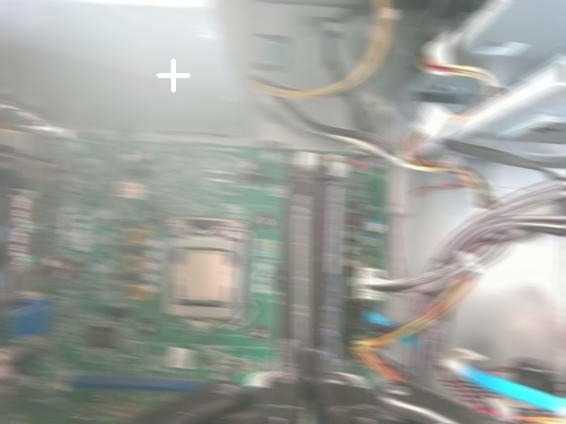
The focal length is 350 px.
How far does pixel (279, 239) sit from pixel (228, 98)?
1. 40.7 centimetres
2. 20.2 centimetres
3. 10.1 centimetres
3
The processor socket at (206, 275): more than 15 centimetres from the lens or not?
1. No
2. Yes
2
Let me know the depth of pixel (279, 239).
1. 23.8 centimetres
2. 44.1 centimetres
1
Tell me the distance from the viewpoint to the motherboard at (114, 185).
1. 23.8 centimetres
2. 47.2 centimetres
1
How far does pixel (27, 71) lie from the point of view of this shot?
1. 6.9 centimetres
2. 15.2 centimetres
2
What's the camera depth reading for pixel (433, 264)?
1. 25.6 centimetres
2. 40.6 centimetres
1
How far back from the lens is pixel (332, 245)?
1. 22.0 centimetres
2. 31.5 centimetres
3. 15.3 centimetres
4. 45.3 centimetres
1
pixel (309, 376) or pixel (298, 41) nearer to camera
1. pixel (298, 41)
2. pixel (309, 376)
2
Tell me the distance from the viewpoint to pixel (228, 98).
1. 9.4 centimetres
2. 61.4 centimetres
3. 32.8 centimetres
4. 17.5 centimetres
4
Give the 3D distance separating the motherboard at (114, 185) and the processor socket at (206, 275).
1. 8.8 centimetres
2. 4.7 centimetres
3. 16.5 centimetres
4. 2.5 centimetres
1
